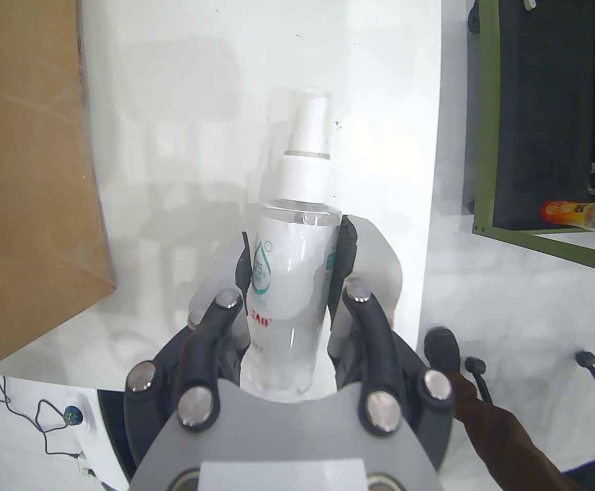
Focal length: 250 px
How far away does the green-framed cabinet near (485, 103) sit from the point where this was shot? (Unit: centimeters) ~56.7cm.
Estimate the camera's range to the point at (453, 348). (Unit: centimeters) ~83.0cm.
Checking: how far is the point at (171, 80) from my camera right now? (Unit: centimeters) ~14.0cm.
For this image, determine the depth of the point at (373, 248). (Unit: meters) ~0.100m.
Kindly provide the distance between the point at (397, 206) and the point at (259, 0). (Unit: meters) ~0.143m.
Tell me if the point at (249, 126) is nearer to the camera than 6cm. No.
